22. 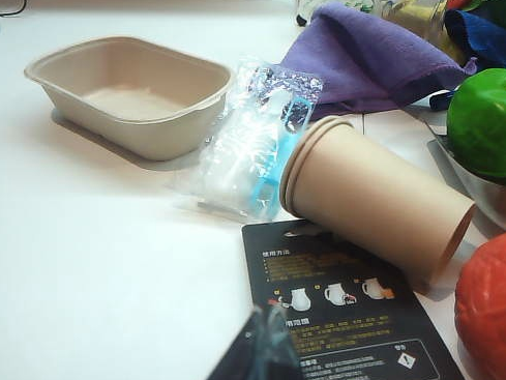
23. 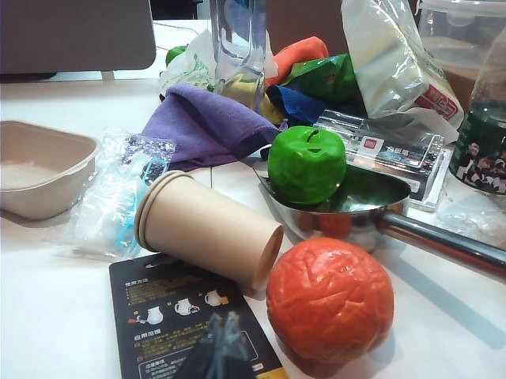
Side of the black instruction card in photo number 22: right.
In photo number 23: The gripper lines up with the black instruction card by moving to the left.
